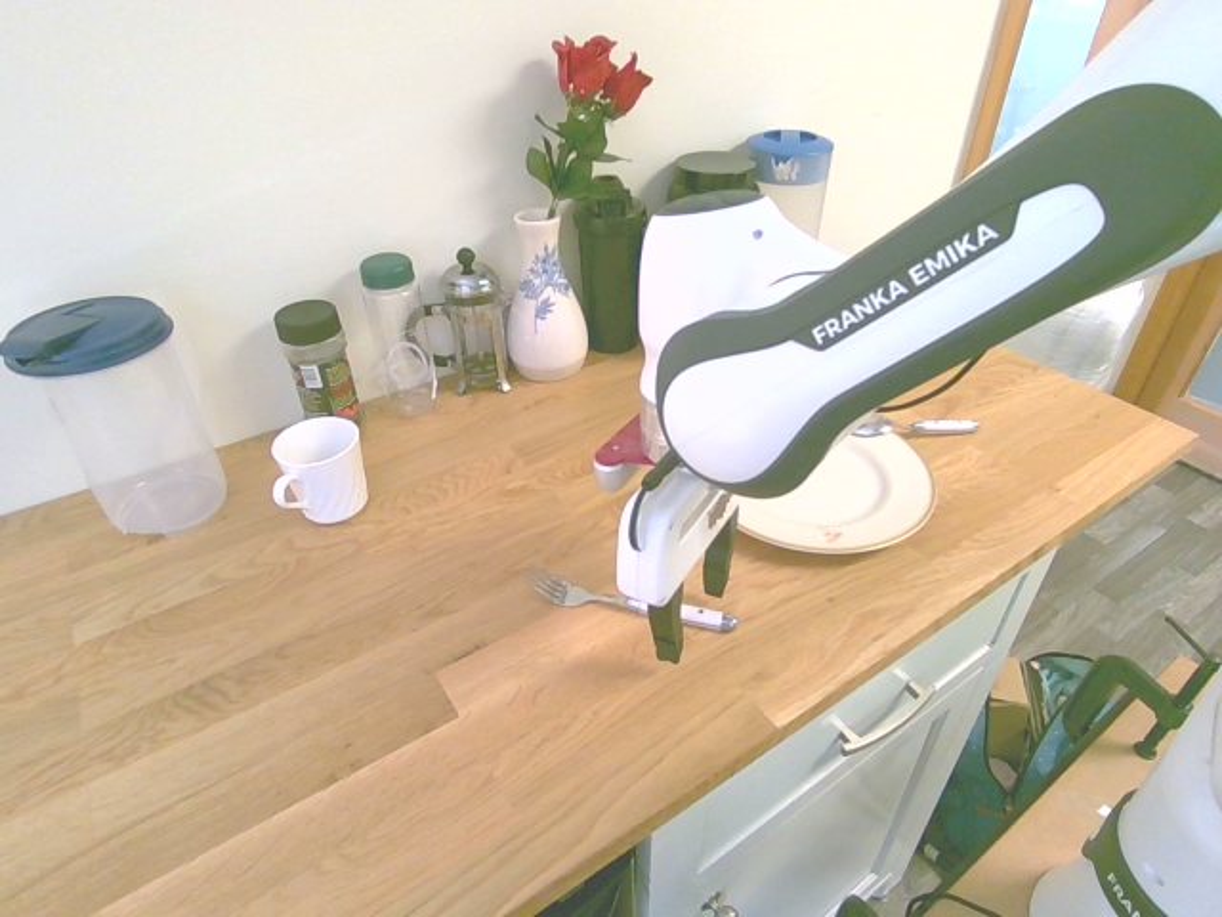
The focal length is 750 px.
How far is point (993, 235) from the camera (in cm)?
27.9
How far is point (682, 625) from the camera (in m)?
0.579
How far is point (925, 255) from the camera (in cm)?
29.4
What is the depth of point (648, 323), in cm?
47.7
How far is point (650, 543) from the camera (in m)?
0.485
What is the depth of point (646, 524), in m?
0.484
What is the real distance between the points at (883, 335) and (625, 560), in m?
0.244
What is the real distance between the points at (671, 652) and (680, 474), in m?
0.164
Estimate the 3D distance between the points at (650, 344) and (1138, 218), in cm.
27.5
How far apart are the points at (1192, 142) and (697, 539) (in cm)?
35.9
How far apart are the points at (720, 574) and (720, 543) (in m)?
0.033
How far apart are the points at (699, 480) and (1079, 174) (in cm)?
29.6
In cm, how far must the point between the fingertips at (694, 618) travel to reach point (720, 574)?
4.5
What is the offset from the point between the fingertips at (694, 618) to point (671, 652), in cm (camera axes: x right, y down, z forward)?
-2.3, 1.9, -3.9
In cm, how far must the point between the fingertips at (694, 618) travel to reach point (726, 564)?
5.3
